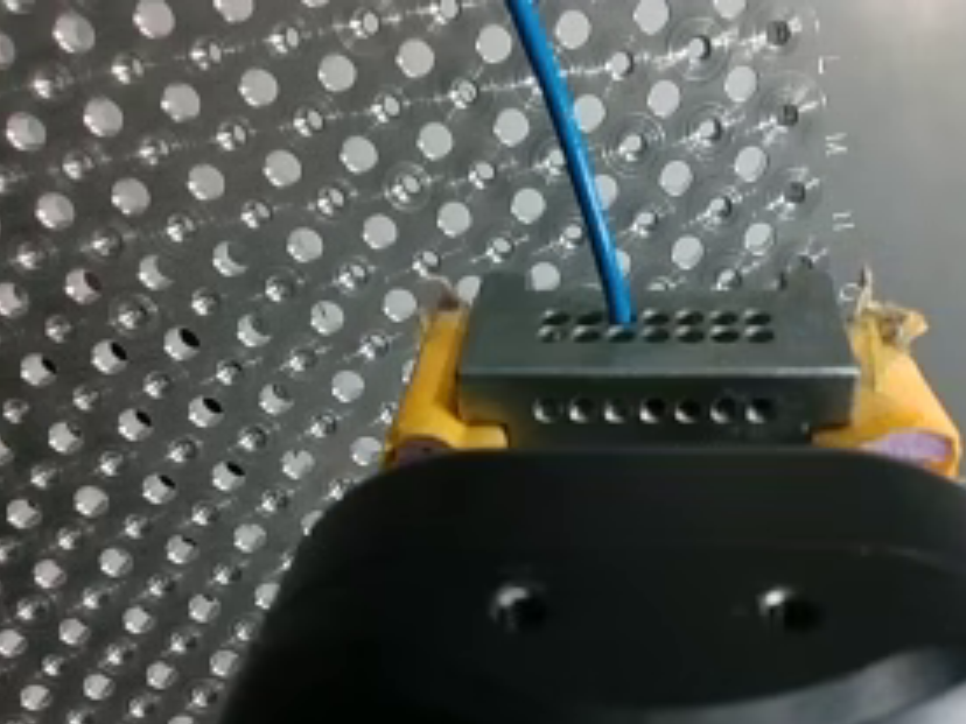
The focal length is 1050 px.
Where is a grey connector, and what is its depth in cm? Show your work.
Pixel: (659, 330)
Edge pixels: (460, 356), (852, 356)
Size in pixels = 852 - 460 = 392 px
Actual size: about 4.8 cm
Distance = focal length * actual size / size in pixels = 1050 * 4.8 / 392 = 12.9 cm
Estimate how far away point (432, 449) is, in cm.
12.7
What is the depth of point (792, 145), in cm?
27.8
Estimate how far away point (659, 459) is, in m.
0.086
